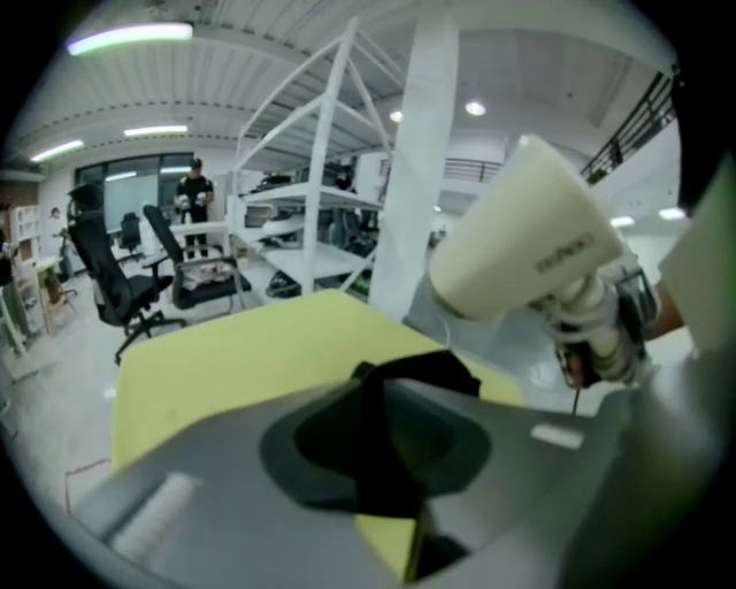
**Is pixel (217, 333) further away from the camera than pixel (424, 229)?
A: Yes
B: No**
B

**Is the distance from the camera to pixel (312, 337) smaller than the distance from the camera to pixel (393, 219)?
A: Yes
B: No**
A

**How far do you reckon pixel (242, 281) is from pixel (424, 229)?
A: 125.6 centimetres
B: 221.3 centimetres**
A

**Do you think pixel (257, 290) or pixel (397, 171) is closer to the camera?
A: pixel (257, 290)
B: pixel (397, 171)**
B

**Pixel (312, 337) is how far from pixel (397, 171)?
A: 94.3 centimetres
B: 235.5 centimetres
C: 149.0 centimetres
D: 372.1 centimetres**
A

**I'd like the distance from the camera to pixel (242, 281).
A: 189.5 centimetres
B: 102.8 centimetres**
B

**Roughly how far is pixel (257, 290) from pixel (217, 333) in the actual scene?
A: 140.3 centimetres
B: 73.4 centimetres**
A

